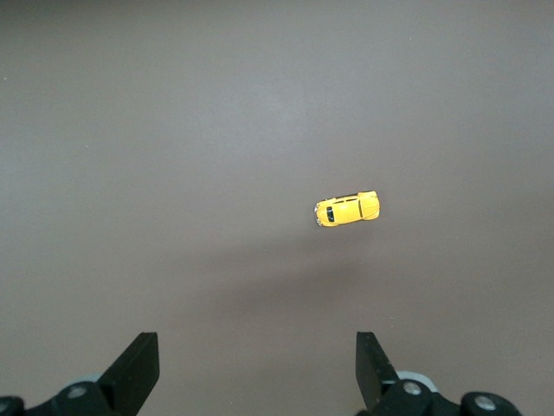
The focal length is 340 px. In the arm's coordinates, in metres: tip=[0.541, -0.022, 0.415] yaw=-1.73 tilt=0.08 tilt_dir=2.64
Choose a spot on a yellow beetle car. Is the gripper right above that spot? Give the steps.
Yellow beetle car: pixel (358, 207)
Where the gripper would land: (280, 207)
Error right in the picture ≈ 0.128 m
Error up in the picture ≈ 0.002 m
Picture right, in the arm's axes = (cos(yaw), sin(yaw)) = (cos(-1.73), sin(-1.73)) = (-0.159, -0.987)
Picture up, in the arm's axes = (-sin(yaw), cos(yaw)) = (0.987, -0.159)
Move = error right · picture right + error up · picture up = 0.128 · (-0.159, -0.987) + 0.002 · (0.987, -0.159) = (-0.018, -0.127) m
Target = tip + move = (0.541, -0.022) + (-0.018, -0.127) = (0.523, -0.149) m
Length of the move = √((-0.018)² + (-0.127)²) = 0.128 m
Lined up (within 0.02 m)? 0.128 ≥ 0.02, so no
